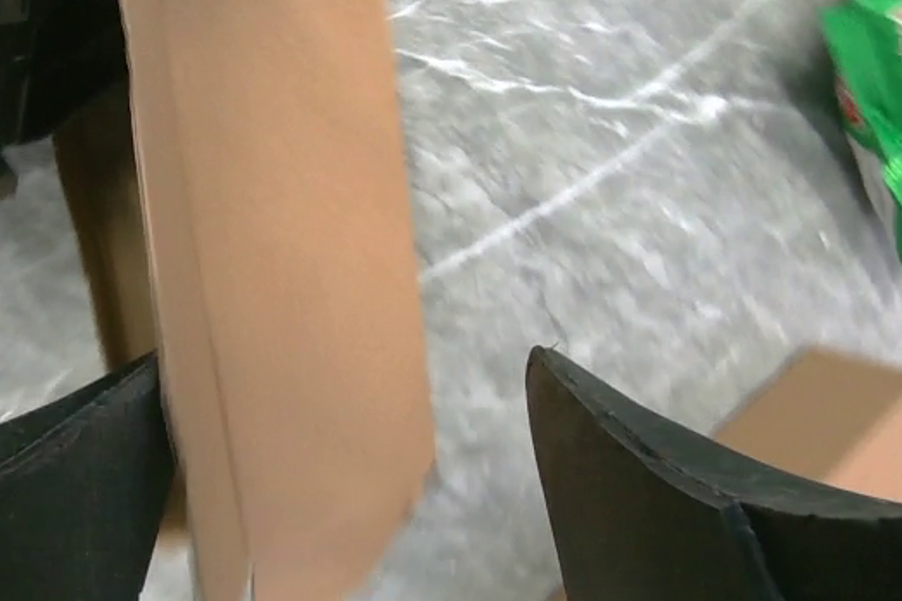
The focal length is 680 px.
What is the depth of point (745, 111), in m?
0.347
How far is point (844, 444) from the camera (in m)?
0.301
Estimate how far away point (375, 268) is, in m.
0.229
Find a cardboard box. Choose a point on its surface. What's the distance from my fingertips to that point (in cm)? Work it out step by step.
Where the fingertips would meet: at (354, 363), depth ≈ 14.9 cm
Cardboard box: at (268, 209), depth ≈ 20.0 cm
Forward = object depth − fingertip depth = 20.0 − 14.9 = 5.1 cm
Right of the fingertips ≈ -2.7 cm
Down from the fingertips ≈ -3.9 cm
Total distance = √(forward² + right² + down²) = √(5.1² + (-2.7)² + (-3.9)²) = 7.0 cm
